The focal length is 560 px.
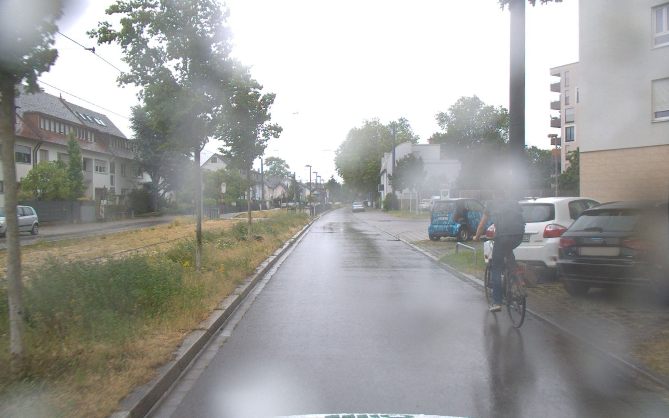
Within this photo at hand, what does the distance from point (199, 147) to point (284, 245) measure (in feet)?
22.2

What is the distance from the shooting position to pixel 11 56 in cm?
414

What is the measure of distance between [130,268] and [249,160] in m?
9.83

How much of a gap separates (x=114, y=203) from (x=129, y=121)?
13072 mm

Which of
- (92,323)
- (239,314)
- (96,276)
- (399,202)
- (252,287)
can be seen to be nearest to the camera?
(92,323)

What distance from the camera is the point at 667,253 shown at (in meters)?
7.72

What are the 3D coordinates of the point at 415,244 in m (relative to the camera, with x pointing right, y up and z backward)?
(2.64, -1.28, -19.69)

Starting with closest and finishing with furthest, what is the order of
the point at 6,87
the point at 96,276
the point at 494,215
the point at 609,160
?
the point at 6,87, the point at 96,276, the point at 494,215, the point at 609,160

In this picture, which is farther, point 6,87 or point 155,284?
point 155,284

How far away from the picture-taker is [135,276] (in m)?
7.32

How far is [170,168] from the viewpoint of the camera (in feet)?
218

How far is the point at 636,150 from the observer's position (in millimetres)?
21988

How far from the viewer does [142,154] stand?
6248cm

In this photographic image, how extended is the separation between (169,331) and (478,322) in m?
3.79

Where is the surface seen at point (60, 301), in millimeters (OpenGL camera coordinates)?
(-3103, -1011, -6240)

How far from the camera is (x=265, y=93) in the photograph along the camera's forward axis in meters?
17.3

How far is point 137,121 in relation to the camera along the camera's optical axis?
62.8m

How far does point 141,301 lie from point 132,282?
0.89ft

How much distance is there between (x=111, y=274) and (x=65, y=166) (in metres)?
43.6

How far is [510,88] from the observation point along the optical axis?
49.3ft

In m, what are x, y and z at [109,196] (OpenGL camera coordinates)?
(-21.74, 0.77, -53.05)

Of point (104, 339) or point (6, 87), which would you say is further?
point (104, 339)

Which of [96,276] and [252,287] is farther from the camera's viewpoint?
[252,287]
